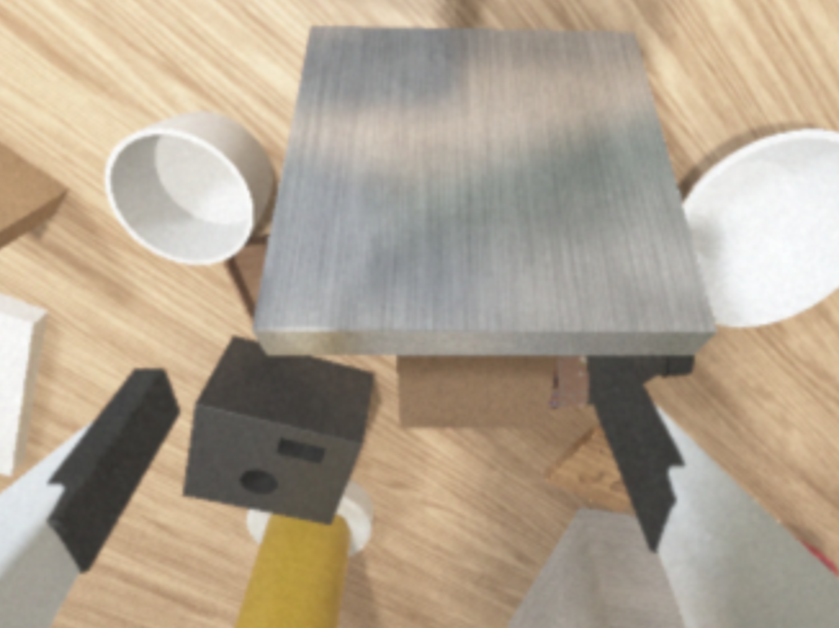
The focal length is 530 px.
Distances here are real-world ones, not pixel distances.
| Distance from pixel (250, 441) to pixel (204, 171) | 5.4 in |
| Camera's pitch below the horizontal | 57° |
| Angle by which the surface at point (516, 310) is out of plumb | 28° |
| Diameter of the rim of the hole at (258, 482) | 0.8 in |
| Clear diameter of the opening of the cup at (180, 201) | 2.2 in |
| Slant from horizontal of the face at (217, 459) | 0° |
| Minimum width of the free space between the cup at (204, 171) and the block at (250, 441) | 2.7 in |
